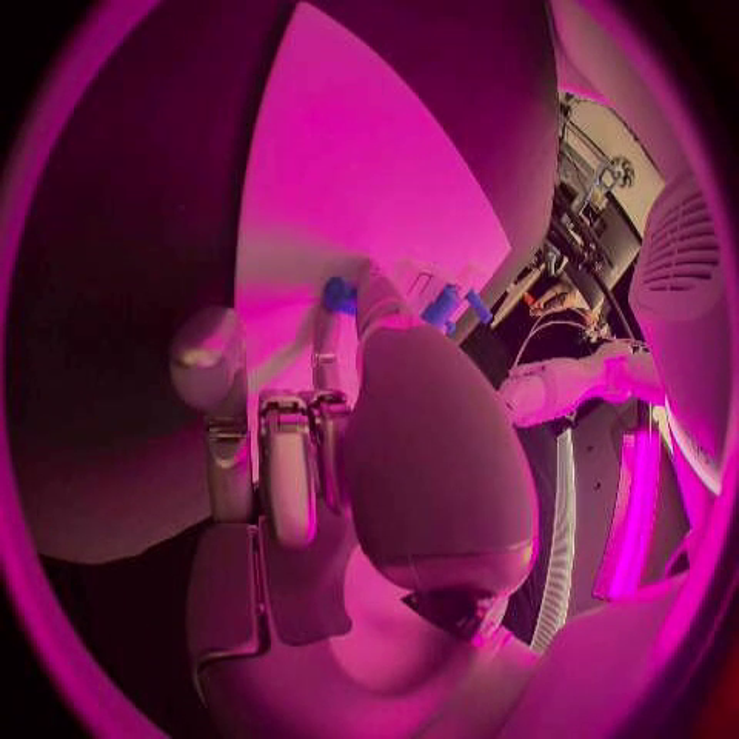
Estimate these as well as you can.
Taking depth into account, point [550, 379] and point [382, 260] are 46.9 cm apart.
Measured in 3D, the distance from point [337, 191] to point [465, 294] is 25.2 cm.
The estimated depth of point [465, 294] from the camera is 27.1 cm.
The camera depth at point [337, 191] is 7.7 cm.
Out of point [550, 379] and point [350, 257], closest to the camera is point [350, 257].
The segment joining point [350, 257] and point [498, 264] has a length of 33.0 cm.
